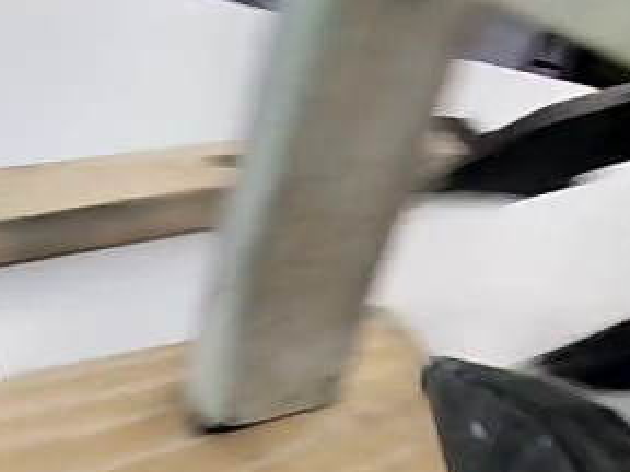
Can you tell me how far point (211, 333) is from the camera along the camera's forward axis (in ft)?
0.533

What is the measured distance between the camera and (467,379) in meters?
0.090

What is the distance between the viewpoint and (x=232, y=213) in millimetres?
151

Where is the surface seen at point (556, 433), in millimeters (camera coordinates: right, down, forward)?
(24, 20, 71)

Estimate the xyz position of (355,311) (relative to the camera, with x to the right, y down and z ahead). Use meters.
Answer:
(0.010, 0.020, 0.175)

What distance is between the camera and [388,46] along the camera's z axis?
137 millimetres

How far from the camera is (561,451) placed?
69mm

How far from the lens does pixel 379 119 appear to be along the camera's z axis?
0.146 m

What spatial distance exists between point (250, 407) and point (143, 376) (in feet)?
0.119

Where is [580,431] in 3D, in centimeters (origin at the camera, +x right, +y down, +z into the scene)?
(2.6, 2.0, 7.2)

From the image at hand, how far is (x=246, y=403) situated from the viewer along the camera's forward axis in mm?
174

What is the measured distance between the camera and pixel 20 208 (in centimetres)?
22.8

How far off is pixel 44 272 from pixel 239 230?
110 millimetres

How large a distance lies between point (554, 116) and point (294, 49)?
11.7 cm

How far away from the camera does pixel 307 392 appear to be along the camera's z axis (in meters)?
0.185
